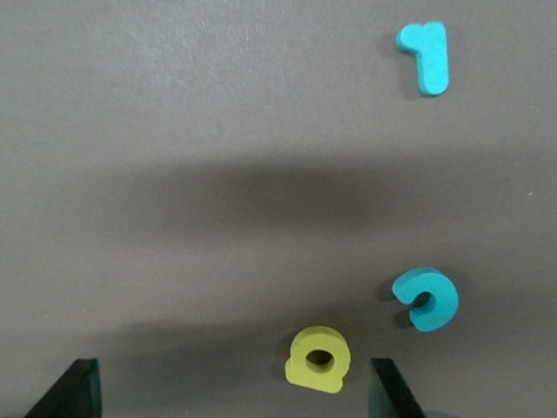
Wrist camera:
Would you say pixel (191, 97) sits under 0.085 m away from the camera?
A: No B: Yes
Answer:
A: No
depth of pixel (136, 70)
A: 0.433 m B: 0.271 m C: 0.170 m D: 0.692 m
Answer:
C: 0.170 m
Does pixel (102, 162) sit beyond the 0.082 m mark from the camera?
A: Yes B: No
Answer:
A: Yes
